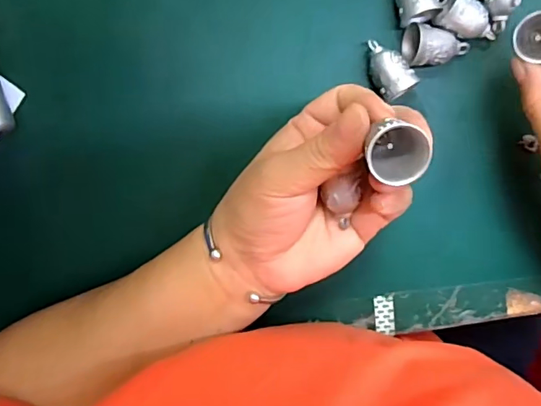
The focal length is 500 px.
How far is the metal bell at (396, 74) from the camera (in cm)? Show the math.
Endpoints: (367, 40), (408, 89)
Real size ≈ 3.8 cm
Size in the image = √((408 − 367)² + (89 − 40)²) = 64 px
Distance = focal length × real size ÷ size in the image = 500 × 3.8 ÷ 64 = 29.7 cm
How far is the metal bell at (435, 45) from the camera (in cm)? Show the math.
Endpoints: (401, 45), (469, 45)
Real size ≈ 4.1 cm
Size in the image = 469 − 401 = 68 px
Distance = focal length × real size ÷ size in the image = 500 × 4.1 ÷ 68 = 30.1 cm
